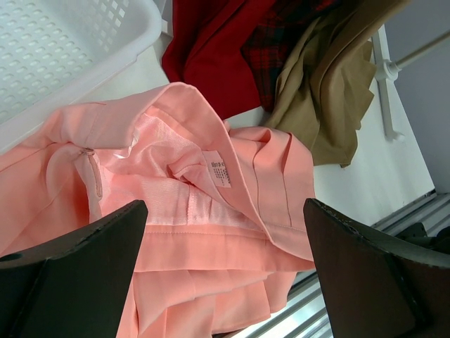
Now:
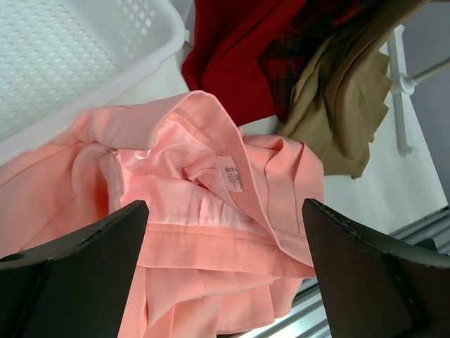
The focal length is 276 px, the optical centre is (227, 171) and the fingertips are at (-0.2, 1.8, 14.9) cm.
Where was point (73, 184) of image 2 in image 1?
[48, 189]
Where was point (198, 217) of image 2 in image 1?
[186, 216]
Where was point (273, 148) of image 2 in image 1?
[261, 140]
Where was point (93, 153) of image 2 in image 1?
[67, 154]
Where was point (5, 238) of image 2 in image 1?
out of view
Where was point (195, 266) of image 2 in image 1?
[185, 267]
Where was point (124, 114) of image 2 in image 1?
[98, 111]
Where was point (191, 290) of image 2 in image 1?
[183, 292]
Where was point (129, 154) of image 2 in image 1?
[108, 154]
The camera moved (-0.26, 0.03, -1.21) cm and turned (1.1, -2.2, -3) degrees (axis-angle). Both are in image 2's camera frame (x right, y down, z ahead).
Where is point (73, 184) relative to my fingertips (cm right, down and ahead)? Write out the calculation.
In image 1: (48, 189)
Lens distortion: small, but the parallax is too slight for a reliable depth
Depth ≈ 24.8 cm
Right of the camera ≈ -14.0 cm
Down from the camera ≈ 1.3 cm
From the fingertips = (right, down, depth) - fingertips = (-14.0, 1.3, 24.8) - (-0.2, 1.8, 14.9) = (-13.8, -0.5, 9.9) cm
Between the fingers? no
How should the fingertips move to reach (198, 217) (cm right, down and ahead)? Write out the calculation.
In image 1: (186, 216)
Lens distortion: small
With the camera's turn undone = (186, 216) rotated by (-1.1, 2.2, 3) degrees = (194, 219)
Disparity in x = 194 - 198 = -4 px, too small to triangulate
Depth ≈ 31.3 cm
Right of the camera = (x - centre x) × depth / focal length = (198 - 227) × 31.3 / 276 = -3.3 cm
Down from the camera = (y - centre y) × depth / focal length = (217 - 171) × 31.3 / 276 = 5.2 cm
From the fingertips = (right, down, depth) - fingertips = (-3.3, 5.2, 31.3) - (-0.2, 1.8, 14.9) = (-3.1, 3.4, 16.4) cm
Between the fingers? no
